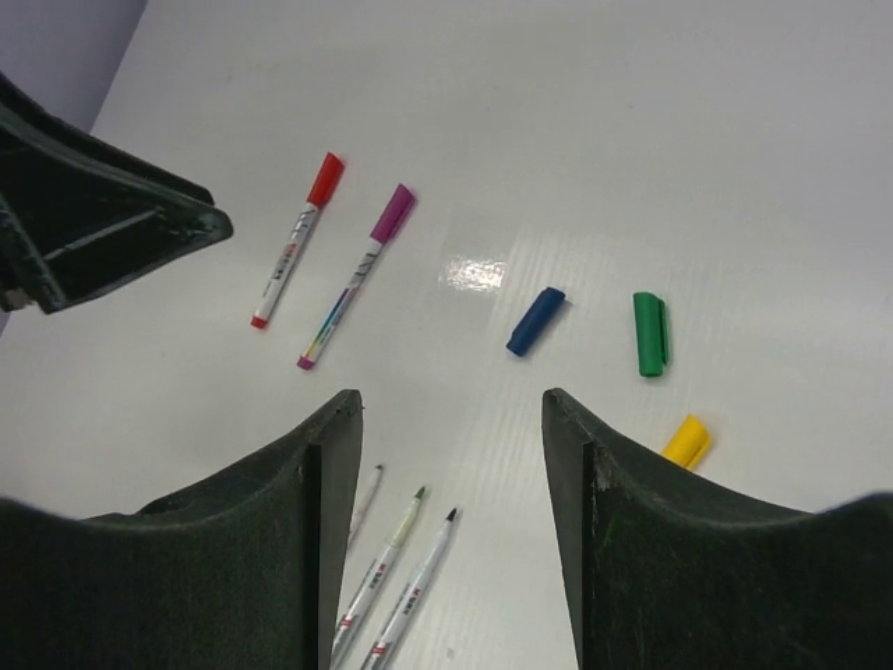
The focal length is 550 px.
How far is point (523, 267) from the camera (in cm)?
31.8
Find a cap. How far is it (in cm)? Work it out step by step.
Location: (547, 303)
Endpoints: (512, 351), (558, 290)
Size in the image = √((558 - 512)² + (351 - 290)²) = 76 px
Real size ≈ 4.1 cm
Depth = focal length × real size / size in the image = 550 × 4.1 / 76 = 29.7 cm
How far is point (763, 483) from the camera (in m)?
0.234
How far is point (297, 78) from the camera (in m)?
0.473
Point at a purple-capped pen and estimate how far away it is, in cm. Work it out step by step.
Location: (401, 203)
Endpoints: (305, 369), (408, 190)
Size in the image = √((408 - 305)² + (369 - 190)²) = 207 px
Real size ≈ 13.8 cm
Depth = focal length × real size / size in the image = 550 × 13.8 / 207 = 36.7 cm
